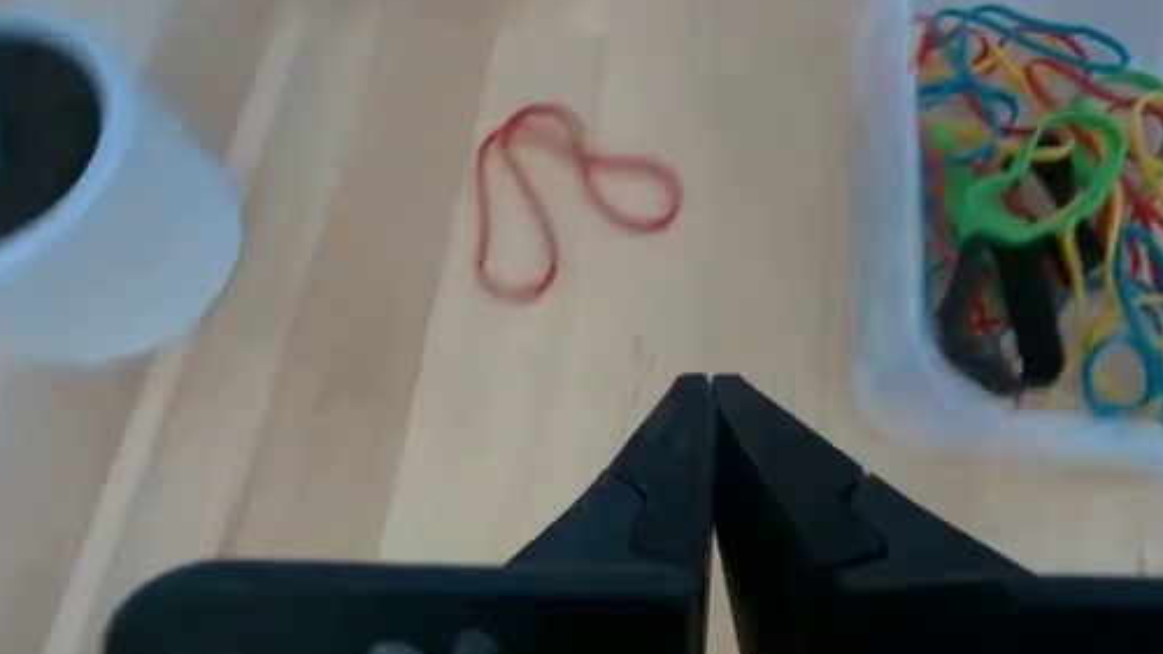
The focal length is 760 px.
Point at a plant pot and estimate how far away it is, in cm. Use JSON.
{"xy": [80, 250], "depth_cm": 20.6}
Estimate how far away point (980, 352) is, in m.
0.241
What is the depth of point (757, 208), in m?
0.283
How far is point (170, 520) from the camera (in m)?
0.238
